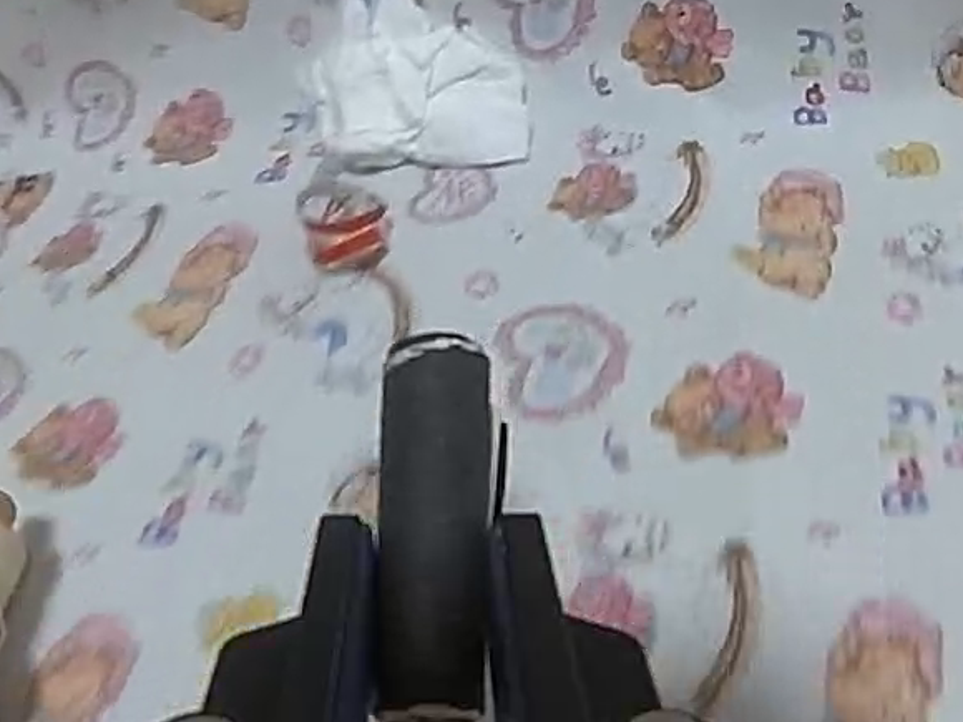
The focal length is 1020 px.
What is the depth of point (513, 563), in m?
0.109
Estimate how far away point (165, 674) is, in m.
0.202
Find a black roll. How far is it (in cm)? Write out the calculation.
Position in the image: (435, 523)
Edges: (375, 528), (493, 532)
Size in pixels = sqrt((493 - 375)^2 + (532 - 528)^2) = 118 px
Physical size ≈ 1.4 cm
Distance = focal length * physical size / size in pixels = 1020 * 1.4 / 118 = 12.1 cm
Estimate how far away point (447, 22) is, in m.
0.313
